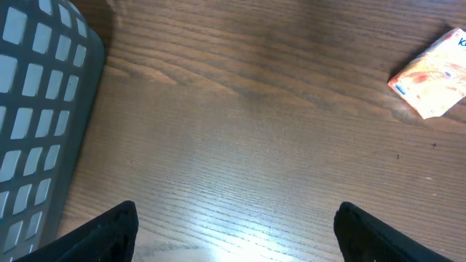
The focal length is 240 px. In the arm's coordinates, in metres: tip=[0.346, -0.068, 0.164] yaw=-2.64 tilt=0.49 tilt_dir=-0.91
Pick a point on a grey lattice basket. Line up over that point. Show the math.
Grey lattice basket: pixel (51, 46)
Where the gripper would land: (246, 165)
Offset right in the image ≈ -0.165 m
Offset up in the image ≈ 0.107 m
Image right, in the arm's axes = (cos(yaw), sin(yaw)) = (cos(-2.64), sin(-2.64)) = (-0.877, -0.481)
Image up, in the arm's axes = (-sin(yaw), cos(yaw)) = (0.481, -0.877)
Move = offset right × image right + offset up × image up = -0.165 × (-0.877, -0.481) + 0.107 × (0.481, -0.877) = (0.196, -0.014) m
Goal = tip + move = (0.346, -0.068) + (0.196, -0.014) = (0.542, -0.082) m
Distance to move = √(0.196² + (-0.014)²) = 0.196 m
Already lined up (within 0.02 m)? 0.196 ≥ 0.02, so no
